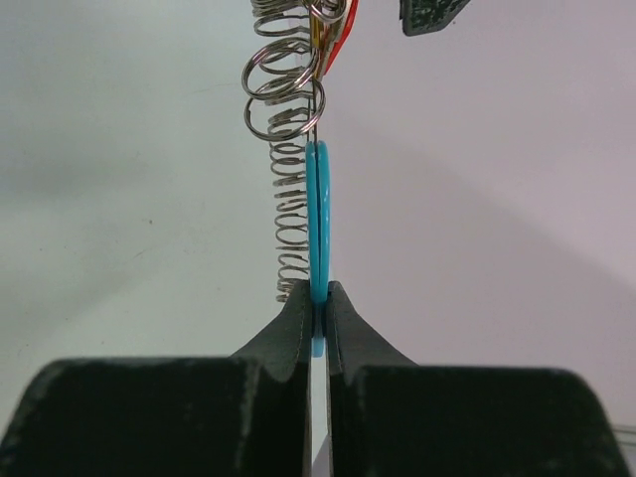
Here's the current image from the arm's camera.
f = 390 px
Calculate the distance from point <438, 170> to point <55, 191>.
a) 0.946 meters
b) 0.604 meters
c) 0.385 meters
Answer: b)
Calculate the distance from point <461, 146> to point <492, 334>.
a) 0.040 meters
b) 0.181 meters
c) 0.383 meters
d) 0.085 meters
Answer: c)
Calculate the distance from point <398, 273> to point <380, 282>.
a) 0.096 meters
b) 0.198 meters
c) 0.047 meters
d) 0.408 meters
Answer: c)
